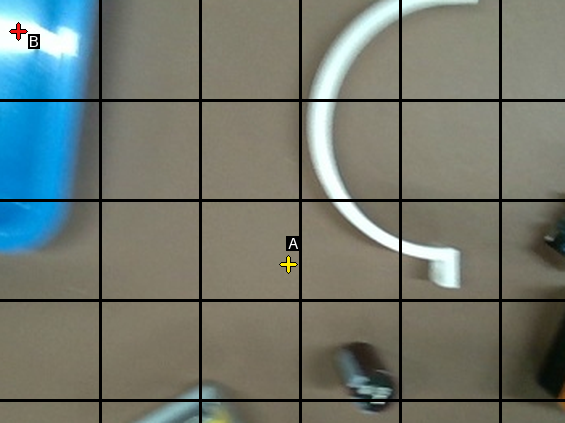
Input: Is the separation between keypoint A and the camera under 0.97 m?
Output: Yep.
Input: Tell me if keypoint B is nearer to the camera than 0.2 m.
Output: Nope.
